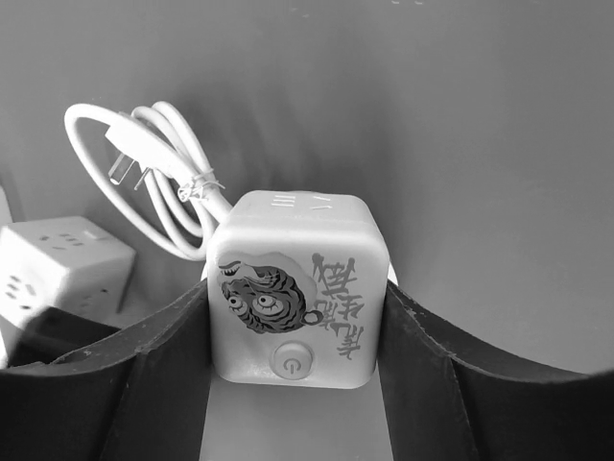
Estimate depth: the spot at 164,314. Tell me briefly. 101 millimeters or so.
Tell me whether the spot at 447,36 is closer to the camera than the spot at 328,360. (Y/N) N.
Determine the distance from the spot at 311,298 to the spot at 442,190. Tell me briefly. approx 122 millimeters
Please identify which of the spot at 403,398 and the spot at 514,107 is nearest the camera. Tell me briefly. Looks like the spot at 403,398.
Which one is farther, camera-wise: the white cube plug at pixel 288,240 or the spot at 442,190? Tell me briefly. Farther: the spot at 442,190
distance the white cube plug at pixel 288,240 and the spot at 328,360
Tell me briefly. About 42 millimeters.
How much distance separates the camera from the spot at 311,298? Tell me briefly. I'd estimate 115 millimeters.
